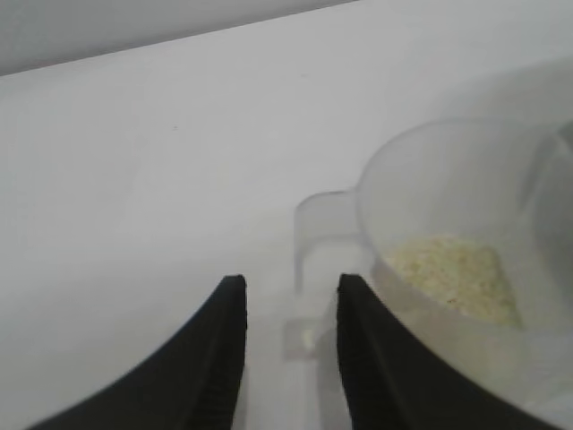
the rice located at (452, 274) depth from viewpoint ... 177 mm
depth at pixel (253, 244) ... 211 mm
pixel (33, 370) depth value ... 174 mm
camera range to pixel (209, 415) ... 73 mm
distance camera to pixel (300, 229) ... 215 mm
